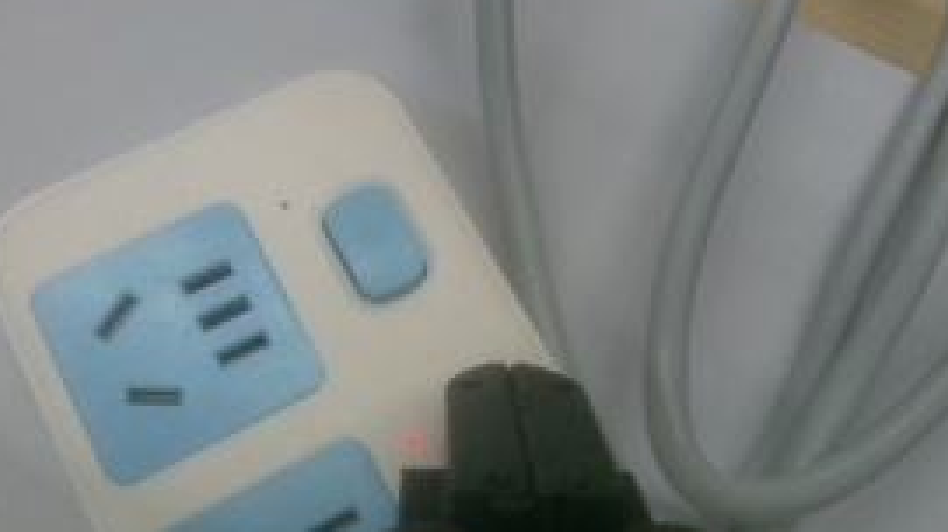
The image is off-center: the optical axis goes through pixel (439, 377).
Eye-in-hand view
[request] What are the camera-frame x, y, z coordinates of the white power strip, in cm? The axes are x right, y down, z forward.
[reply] [-3.1, 0.0, 11.3]
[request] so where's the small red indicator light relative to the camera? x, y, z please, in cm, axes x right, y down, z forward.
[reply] [-0.4, 0.8, 11.0]
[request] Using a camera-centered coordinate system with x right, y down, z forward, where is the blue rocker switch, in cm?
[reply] [-1.0, -2.0, 11.5]
